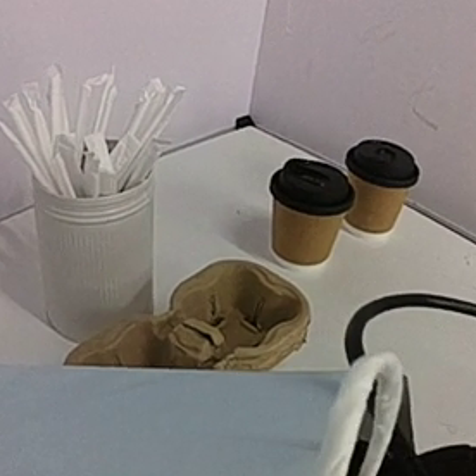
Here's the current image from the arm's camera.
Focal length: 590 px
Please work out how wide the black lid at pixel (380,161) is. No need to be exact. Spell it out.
Three inches.
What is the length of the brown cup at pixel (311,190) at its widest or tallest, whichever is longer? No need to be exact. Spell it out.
Four inches.
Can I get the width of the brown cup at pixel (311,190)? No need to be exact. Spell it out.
Three inches.
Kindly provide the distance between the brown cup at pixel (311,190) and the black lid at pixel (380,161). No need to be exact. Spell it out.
Five inches.
